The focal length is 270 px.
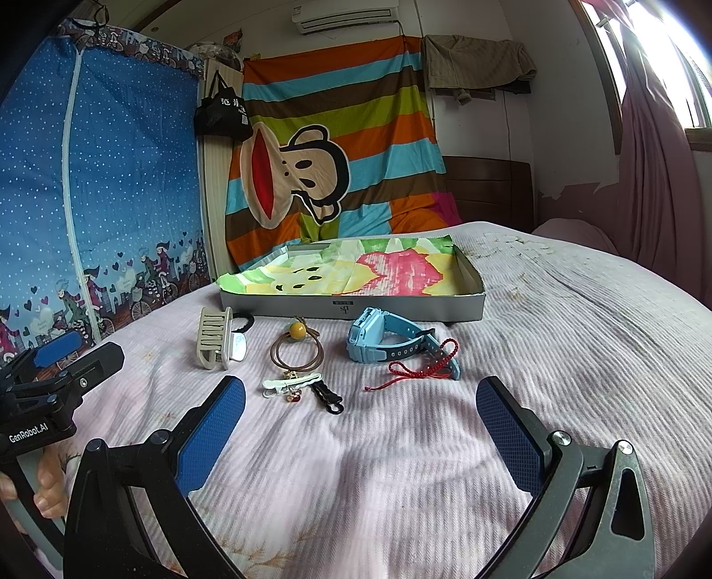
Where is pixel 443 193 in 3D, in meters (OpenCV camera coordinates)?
(0.506, -0.624, 1.467)

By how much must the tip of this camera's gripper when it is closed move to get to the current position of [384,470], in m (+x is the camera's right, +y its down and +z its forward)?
(0.015, 0.065, 0.010)

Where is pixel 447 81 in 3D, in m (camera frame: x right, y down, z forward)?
(0.582, -1.412, 1.276)

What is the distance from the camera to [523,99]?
49.93 inches

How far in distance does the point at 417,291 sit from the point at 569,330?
216 millimetres

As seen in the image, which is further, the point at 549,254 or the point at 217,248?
the point at 217,248

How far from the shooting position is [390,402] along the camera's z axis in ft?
0.650

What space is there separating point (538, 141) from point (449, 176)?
70.9cm

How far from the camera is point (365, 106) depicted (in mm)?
1440

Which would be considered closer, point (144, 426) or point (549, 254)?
point (144, 426)

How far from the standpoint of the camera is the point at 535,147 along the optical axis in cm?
132.7

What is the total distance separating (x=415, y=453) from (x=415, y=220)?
4.213 feet

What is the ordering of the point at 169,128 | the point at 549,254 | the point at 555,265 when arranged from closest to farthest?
1. the point at 555,265
2. the point at 549,254
3. the point at 169,128

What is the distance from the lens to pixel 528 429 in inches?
2.60

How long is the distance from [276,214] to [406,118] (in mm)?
986

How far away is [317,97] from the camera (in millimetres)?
1419

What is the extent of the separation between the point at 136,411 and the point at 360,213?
4.547 ft

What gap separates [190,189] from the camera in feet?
3.405

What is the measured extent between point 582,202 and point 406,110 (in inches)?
45.69

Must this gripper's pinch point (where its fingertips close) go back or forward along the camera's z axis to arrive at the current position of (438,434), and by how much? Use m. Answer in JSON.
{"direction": "forward", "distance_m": 0.036}

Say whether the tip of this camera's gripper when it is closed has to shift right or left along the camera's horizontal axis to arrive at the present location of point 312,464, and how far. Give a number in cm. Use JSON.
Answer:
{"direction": "left", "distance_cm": 3.0}

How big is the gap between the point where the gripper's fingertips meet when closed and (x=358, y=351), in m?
0.116

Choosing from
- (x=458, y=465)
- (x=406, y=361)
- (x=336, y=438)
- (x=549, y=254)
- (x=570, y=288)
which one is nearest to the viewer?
(x=458, y=465)

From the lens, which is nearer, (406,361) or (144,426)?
(144,426)

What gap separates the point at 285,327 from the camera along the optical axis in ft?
0.966

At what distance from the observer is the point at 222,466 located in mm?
142

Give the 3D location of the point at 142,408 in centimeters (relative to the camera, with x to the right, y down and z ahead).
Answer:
(-18.9, 9.5, 17.0)
